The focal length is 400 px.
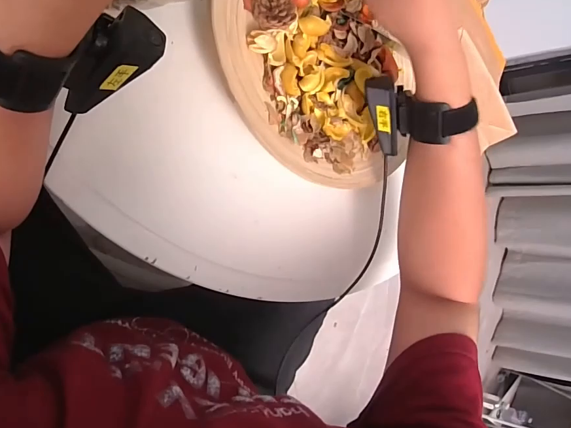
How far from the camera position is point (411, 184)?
0.355m

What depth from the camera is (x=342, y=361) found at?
1.331 metres

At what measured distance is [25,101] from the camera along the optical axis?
5.84 inches

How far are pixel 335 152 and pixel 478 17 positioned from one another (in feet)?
1.494

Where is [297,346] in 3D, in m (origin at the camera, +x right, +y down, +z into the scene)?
(0.024, 0.217, 0.635)

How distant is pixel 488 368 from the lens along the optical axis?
2385mm

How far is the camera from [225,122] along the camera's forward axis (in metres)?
0.355

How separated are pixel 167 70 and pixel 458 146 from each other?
0.837 feet

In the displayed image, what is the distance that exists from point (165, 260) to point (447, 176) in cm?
24.5

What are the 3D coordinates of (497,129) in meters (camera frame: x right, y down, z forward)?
(0.333, -0.120, 0.550)

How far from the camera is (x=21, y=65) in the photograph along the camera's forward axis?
132 mm

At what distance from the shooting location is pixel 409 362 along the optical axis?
1.054 feet

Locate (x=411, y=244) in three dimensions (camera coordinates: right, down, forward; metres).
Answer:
(0.118, 0.030, 0.363)

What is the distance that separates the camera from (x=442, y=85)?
0.295 m

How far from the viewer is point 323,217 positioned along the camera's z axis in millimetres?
425
